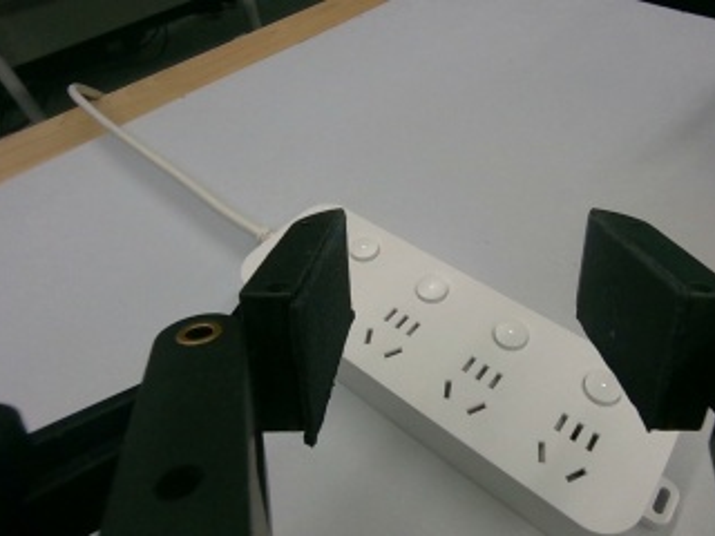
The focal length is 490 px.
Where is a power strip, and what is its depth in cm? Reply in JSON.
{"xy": [492, 385], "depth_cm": 19.3}
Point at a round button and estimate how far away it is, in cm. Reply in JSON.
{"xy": [599, 385], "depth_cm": 18.9}
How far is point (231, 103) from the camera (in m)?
0.393
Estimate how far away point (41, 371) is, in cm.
23.9
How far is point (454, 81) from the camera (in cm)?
40.2
